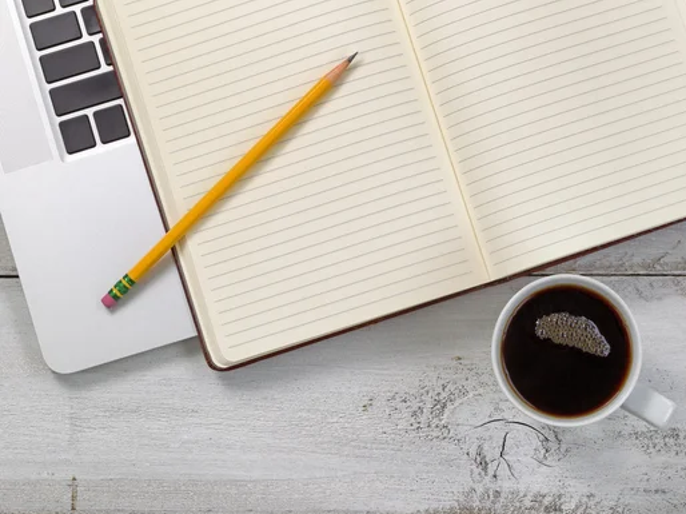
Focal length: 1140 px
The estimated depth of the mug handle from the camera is 592 millimetres.
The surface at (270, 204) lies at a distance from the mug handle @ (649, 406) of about 226 millimetres.
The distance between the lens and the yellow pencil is 609 millimetres.
